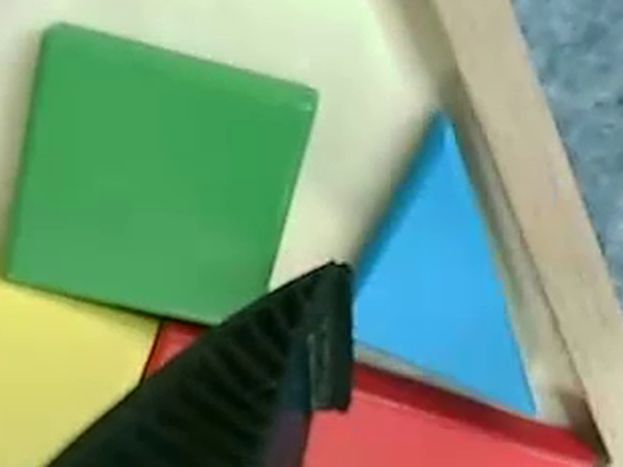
1. A crop window is centered on the light blue triangle at [427, 306]. To re-center it on the green square at [162, 154], which way should it slide, right or left?
Left
2. From the camera's view, the green square at [162, 154] is not on which side of the light blue triangle at [427, 306]: right or left?
Right
3. Trimming the image from the top edge downward, which of the green square at [162, 154] or the red triangle at [419, 461] stays visible longer?
The red triangle
